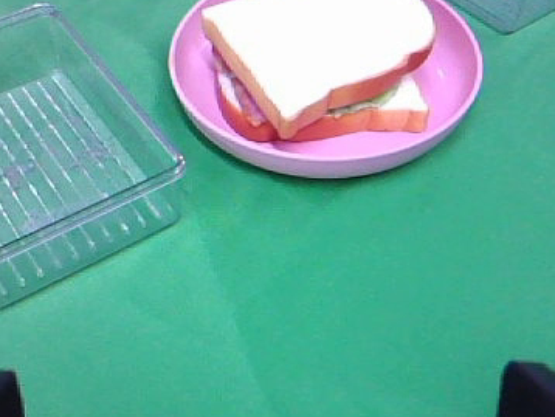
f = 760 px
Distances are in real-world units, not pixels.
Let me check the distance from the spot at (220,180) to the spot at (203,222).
4 centimeters.
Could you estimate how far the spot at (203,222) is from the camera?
46 centimeters.
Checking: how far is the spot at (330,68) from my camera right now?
49 centimeters.
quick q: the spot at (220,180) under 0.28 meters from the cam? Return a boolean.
False
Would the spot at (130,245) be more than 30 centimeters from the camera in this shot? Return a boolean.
True
